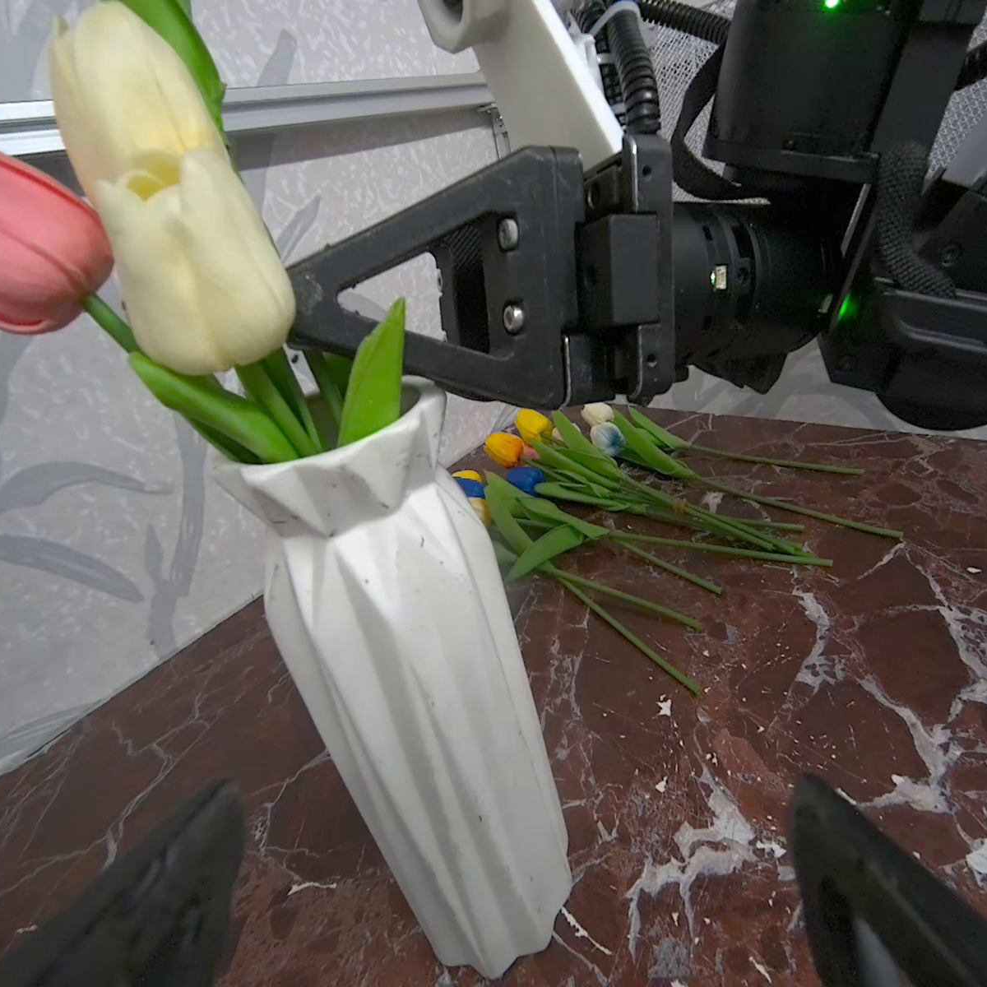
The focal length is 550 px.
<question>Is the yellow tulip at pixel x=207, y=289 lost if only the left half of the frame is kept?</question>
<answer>no</answer>
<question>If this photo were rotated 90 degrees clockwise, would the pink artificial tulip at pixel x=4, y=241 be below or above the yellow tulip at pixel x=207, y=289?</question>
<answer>above</answer>
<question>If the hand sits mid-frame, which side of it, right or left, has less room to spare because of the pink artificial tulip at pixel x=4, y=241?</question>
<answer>left</answer>
